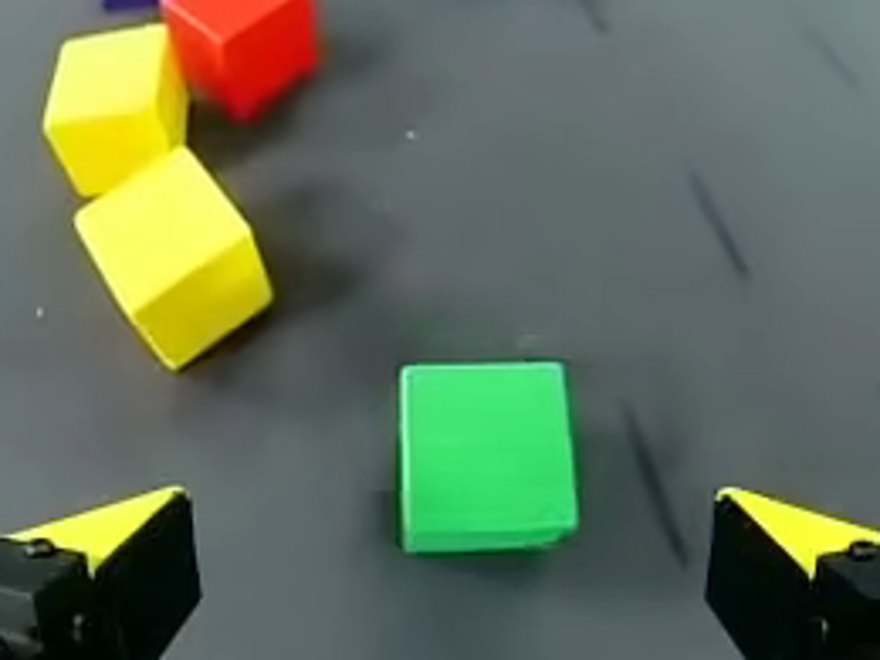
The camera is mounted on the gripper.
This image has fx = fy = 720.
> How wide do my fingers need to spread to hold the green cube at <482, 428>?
Approximately 1.1 inches.
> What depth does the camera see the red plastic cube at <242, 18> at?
Approximately 6.5 inches.
